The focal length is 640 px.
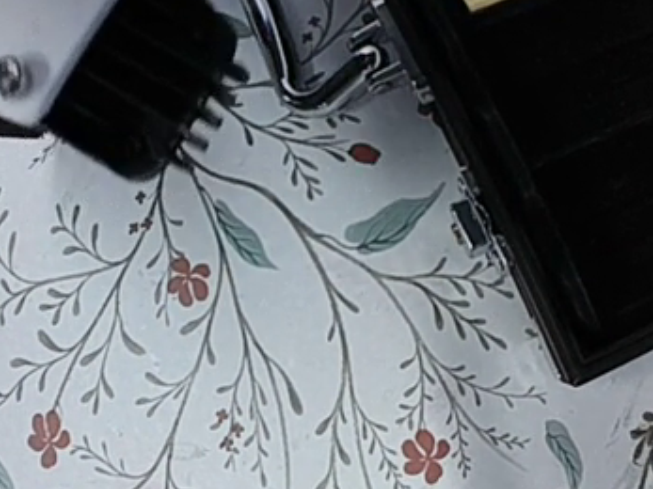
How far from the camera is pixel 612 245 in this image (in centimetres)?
16.1

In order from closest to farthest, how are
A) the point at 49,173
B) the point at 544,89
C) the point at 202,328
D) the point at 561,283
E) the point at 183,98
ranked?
the point at 183,98 < the point at 561,283 < the point at 544,89 < the point at 202,328 < the point at 49,173

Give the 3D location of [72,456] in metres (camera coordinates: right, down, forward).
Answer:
(-0.083, 0.070, 0.192)

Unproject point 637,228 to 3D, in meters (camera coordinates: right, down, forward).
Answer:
(0.085, -0.004, 0.161)

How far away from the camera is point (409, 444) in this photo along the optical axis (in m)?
0.172

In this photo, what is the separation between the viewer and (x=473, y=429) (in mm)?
169

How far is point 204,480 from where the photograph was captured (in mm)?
182

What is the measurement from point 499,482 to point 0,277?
0.589ft

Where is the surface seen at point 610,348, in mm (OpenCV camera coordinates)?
(65, 24, 136)

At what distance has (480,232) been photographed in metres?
0.153

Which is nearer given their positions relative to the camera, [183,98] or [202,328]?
[183,98]

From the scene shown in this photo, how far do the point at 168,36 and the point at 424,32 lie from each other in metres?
0.084

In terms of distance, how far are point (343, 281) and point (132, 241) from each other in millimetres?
71

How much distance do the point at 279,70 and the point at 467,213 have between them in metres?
0.079

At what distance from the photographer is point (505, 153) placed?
0.145 m

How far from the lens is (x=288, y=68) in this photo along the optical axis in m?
0.194

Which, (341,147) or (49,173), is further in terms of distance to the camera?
(49,173)

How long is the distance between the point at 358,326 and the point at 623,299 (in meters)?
0.074

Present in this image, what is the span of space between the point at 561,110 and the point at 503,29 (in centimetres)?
2.8

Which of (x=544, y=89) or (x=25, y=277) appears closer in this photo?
(x=544, y=89)

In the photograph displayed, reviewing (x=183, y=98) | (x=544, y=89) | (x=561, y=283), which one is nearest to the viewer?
(x=183, y=98)

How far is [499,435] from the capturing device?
167 millimetres

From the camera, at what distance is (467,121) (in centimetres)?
15.3
